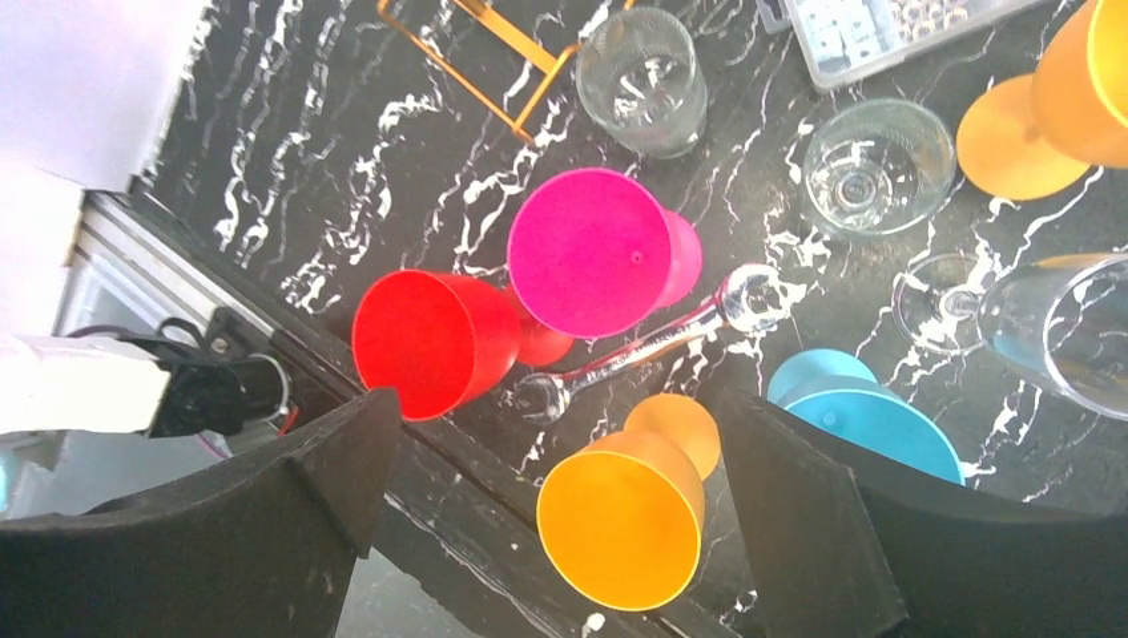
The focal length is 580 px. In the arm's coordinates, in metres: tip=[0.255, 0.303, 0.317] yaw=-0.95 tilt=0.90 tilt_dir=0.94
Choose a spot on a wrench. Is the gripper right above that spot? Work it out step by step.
Wrench: pixel (734, 309)
Spot straight below the gripper: (703, 336)
Offset right in the image: about 0.023 m
Offset up in the image: about 0.020 m
Image right, in the arm's axes = (cos(yaw), sin(yaw)) = (cos(-0.95), sin(-0.95)) = (0.582, -0.813)
Image up, in the arm's axes = (-sin(yaw), cos(yaw)) = (0.813, 0.582)
Move = offset right * image right + offset up * image up = 0.023 * (0.582, -0.813) + 0.020 * (0.813, 0.582) = (0.030, -0.007) m
Goal = tip + move = (0.255, 0.303) + (0.030, -0.007) = (0.285, 0.296) m
Length of the move = sqrt(0.030^2 + (-0.007)^2) = 0.031 m
Lined up (within 0.02 m)? 0.031 >= 0.02, so no
